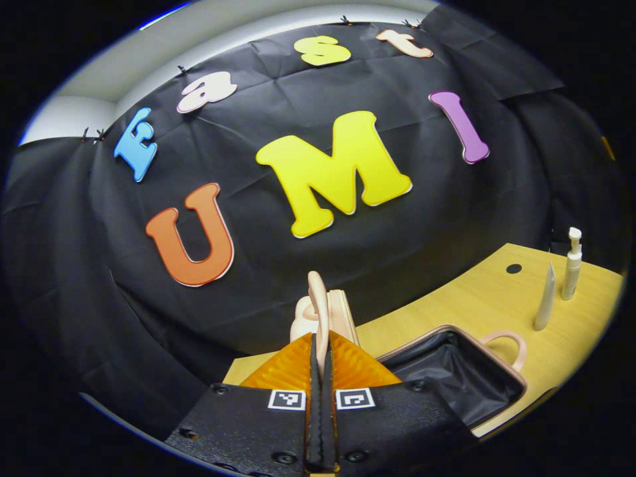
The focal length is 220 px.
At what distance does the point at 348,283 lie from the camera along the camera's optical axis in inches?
21.39

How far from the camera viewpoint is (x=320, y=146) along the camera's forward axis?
0.499 metres

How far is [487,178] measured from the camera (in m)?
0.494

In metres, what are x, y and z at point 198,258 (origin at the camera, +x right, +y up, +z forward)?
(-0.349, -0.066, 0.541)

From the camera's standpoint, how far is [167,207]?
53.3 cm

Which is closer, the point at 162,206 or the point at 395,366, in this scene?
the point at 395,366

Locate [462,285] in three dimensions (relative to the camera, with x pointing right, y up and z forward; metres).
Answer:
(0.430, -0.157, 0.504)

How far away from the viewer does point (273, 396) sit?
5.8 cm

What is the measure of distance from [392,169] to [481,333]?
19.97 inches

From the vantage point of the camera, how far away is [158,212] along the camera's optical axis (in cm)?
53.5

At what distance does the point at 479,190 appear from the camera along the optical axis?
0.504 meters

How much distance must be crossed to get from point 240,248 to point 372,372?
513 millimetres

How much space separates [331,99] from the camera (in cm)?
48.3

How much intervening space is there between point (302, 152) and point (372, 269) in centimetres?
39.4

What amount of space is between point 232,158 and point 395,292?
627mm

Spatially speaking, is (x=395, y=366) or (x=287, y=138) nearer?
(x=395, y=366)

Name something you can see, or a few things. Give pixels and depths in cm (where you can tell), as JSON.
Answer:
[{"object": "wooden table", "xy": [470, 305], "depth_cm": 41.6}, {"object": "white pump bottle", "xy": [572, 264]}, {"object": "white tube", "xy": [546, 300]}]

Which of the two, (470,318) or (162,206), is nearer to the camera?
(470,318)
